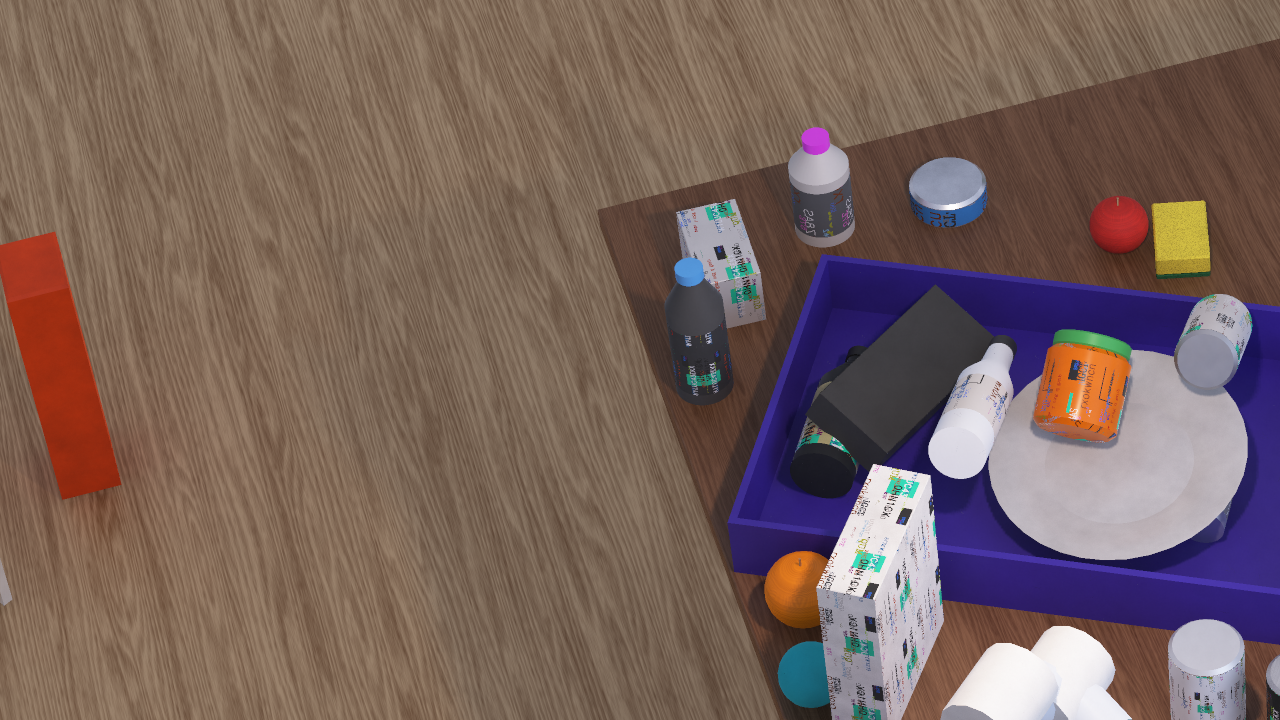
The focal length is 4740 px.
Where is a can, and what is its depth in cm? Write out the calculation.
Position in the image: (1207, 672)
Edge pixels: (1169, 669), (1244, 669)
Apparent size = 1244 − 1169 = 75 px
Physical size ≈ 7.2 cm
Depth = focal length × physical size / apparent size = 4740 × 7.2 / 75 = 455.0 cm
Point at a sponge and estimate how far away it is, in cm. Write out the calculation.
Position in the image: (1181, 240)
Edge pixels: (1154, 241), (1208, 238)
Apparent size = √((1208 − 1154)² + (241 − 238)²) = 54 px
Physical size ≈ 5.8 cm
Depth = focal length × physical size / apparent size = 4740 × 5.8 / 54 = 509.1 cm
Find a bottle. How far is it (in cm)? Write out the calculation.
Position in the image: (821, 191)
Edge pixels: (791, 190), (850, 184)
Apparent size = √((850 − 791)² + (190 − 184)²) = 59 px
Physical size ≈ 6.4 cm
Depth = focal length × physical size / apparent size = 4740 × 6.4 / 59 = 514.2 cm
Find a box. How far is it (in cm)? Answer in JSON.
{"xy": [881, 597], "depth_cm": 457.8}
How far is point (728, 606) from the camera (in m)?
5.89
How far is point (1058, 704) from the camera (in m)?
4.36
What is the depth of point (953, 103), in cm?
650.3
